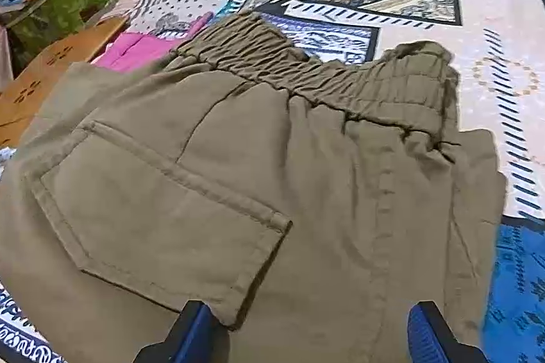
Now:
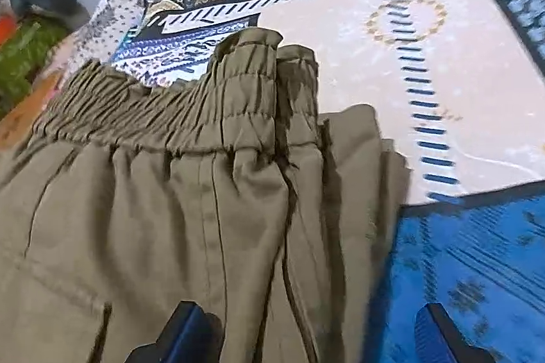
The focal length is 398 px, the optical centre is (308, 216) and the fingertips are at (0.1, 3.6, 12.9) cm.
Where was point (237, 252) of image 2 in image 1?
[407, 207]
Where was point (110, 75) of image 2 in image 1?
[273, 31]
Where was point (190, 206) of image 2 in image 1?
[364, 162]
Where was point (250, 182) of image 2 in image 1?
[422, 158]
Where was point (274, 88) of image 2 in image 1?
[442, 94]
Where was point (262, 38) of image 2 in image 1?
[441, 53]
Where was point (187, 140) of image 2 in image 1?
[369, 109]
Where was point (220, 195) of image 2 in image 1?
[398, 160]
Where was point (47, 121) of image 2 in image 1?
[200, 49]
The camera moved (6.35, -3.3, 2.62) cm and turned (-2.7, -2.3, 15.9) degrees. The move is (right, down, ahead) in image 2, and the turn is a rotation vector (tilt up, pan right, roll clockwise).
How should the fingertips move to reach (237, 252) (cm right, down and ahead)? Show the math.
Match in image 1: (407, 207)
Lens distortion: small
Without the rotation = (407, 207) rotated by (2.7, 2.3, -15.9) degrees = (415, 159)
Parallax in x = 415 - 237 = 178 px
Pixels from centre = 415 - 308 = 107 px
Depth = (focal length × move right - pixels from centre × move ahead) / parallax = (398 × 6.35 - 107 × 2.62) / 178 = (2527.3 - 280.34) / 178 = 2246.96 / 178 = 12.6 cm
Right of the camera = (x - centre x) × depth / focal length = (237 - 308) × 12.6 / 398 = -2.2 cm
Down from the camera = (y - centre y) × depth / focal length = (252 - 216) × 12.6 / 398 = 1.1 cm
From the fingertips = (right, down, depth) - fingertips = (-2.2, 1.1, 12.6) - (0.1, 3.6, 12.9) = (-2.3, -2.5, -0.3) cm
Would closing now pinch that exact spot? no
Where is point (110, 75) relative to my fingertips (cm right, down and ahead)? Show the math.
Match in image 1: (273, 31)
Lens distortion: too large to triangulate
Estimated depth ≈ 18.9 cm
Right of the camera ≈ -10.9 cm
Down from the camera ≈ -7.7 cm
From the fingertips = (right, down, depth) - fingertips = (-10.9, -7.7, 18.9) - (0.1, 3.6, 12.9) = (-11.0, -11.3, 6.0) cm
Would closing now pinch that exact spot? no
